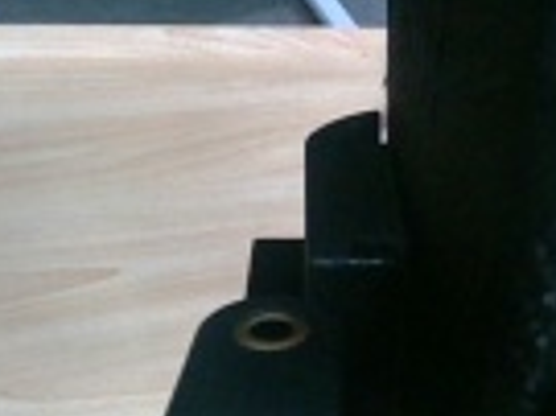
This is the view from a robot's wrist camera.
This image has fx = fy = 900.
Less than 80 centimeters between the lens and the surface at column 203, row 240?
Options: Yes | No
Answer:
Yes
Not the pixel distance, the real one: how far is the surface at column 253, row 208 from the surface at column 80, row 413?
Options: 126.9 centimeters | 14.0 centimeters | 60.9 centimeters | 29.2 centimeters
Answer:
14.0 centimeters
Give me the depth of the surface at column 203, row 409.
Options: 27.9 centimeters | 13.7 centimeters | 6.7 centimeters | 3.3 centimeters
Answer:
6.7 centimeters
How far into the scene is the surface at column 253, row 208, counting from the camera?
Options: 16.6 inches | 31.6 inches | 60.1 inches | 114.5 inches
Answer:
16.6 inches
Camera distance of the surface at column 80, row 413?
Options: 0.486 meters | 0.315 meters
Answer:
0.315 meters
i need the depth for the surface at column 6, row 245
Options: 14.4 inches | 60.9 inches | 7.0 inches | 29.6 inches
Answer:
14.4 inches
